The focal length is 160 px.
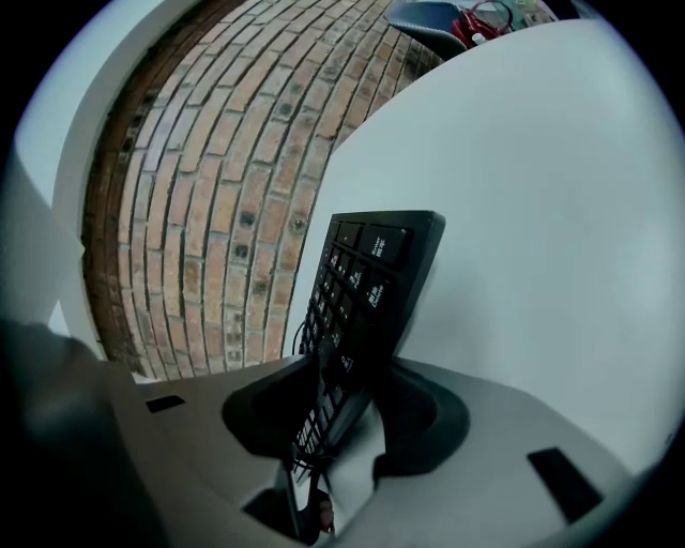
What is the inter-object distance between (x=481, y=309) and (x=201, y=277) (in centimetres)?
58.1

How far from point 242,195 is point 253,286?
25.9 cm

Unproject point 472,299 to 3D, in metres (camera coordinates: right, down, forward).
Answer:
(0.080, 0.015, 0.087)

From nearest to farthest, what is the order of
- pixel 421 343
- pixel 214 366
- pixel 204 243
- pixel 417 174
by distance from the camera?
pixel 421 343, pixel 417 174, pixel 204 243, pixel 214 366

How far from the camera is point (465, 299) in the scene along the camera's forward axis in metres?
0.09

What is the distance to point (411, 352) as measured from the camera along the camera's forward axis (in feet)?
0.39

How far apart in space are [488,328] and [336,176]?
0.38 meters

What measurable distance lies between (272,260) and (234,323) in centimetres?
24.4

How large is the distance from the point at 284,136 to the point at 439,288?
1.723 feet

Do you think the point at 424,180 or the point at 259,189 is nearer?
the point at 424,180

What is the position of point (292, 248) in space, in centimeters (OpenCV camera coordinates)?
(-15.0, -7.7, 46.5)

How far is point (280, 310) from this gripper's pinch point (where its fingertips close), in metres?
0.45

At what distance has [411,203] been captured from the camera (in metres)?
0.14

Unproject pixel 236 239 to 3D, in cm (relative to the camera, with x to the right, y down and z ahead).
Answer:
(-29.7, -9.9, 39.9)

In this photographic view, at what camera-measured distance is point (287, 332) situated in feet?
1.71

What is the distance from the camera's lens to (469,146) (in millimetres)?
88

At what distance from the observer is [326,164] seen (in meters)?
0.43

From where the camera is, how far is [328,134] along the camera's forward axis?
0.40m

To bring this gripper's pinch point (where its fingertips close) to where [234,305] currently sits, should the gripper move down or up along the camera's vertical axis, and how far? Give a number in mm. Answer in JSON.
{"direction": "down", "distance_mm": 40}

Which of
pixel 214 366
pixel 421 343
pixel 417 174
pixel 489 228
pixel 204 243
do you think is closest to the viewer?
pixel 489 228

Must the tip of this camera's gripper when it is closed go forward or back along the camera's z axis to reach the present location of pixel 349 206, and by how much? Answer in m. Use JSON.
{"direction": "forward", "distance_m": 0.149}

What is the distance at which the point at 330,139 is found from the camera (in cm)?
40.6

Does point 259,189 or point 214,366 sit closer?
point 259,189

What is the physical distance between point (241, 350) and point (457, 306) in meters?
0.64

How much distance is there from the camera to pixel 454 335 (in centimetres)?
9.3

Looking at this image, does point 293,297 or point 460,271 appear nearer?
point 460,271

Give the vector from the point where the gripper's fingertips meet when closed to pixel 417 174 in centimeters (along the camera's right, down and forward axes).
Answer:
(7.7, -14.9, 2.8)
